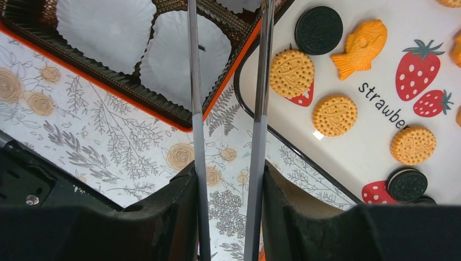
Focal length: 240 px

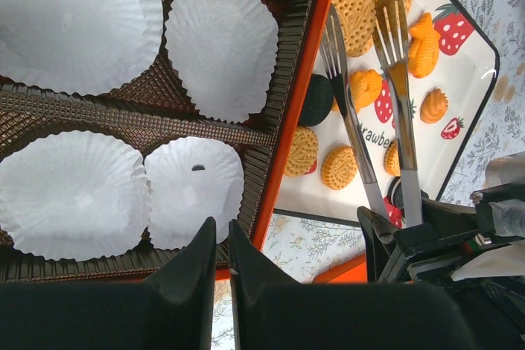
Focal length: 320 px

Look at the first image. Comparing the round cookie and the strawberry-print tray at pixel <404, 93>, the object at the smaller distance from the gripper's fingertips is the round cookie.
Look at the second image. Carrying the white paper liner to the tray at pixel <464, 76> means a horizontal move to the right in the frame.
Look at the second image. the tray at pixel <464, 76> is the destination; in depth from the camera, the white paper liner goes farther
